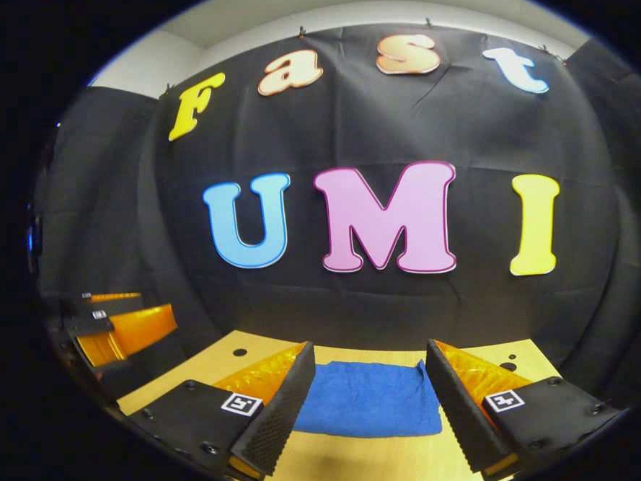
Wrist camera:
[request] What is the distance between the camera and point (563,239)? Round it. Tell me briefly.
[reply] About 37 cm.
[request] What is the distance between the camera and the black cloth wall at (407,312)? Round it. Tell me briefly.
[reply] About 58 cm.
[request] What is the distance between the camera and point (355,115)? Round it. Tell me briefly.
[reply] About 54 cm.
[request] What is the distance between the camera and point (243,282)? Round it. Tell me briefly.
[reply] About 76 cm.
